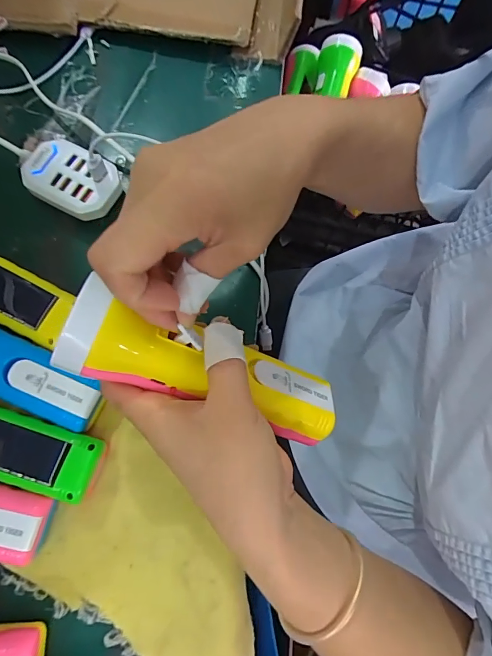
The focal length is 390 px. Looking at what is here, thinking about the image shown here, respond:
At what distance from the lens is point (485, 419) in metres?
0.186

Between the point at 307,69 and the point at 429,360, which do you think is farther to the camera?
the point at 307,69

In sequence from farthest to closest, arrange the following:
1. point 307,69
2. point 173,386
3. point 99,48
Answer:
point 307,69 > point 99,48 > point 173,386

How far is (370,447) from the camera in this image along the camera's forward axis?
1.122 feet

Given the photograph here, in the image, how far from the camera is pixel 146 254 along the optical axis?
0.149 metres

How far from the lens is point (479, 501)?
190 millimetres

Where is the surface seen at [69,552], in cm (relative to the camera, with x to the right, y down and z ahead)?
(-11.8, 15.1, 26.0)

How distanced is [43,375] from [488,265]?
0.287 m

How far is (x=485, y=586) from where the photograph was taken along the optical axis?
181 millimetres

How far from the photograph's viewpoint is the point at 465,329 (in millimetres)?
237

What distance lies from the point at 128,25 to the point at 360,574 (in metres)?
0.481

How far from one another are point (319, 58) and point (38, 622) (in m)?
0.642

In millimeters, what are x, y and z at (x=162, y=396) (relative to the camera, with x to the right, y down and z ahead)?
(-44, 36, 202)

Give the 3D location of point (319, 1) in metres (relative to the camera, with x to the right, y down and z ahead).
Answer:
(0.126, -0.560, 0.665)

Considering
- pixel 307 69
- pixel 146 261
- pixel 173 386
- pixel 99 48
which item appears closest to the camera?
pixel 146 261

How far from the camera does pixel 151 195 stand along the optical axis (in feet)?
0.476

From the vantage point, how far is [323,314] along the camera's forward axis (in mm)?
419

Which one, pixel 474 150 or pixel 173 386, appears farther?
pixel 474 150

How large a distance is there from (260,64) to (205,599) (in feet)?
1.507

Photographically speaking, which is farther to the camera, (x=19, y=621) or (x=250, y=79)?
(x=250, y=79)

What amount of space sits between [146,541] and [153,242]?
0.712 ft

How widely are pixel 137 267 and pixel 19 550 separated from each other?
0.203 metres

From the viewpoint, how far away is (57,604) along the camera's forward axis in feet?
0.837
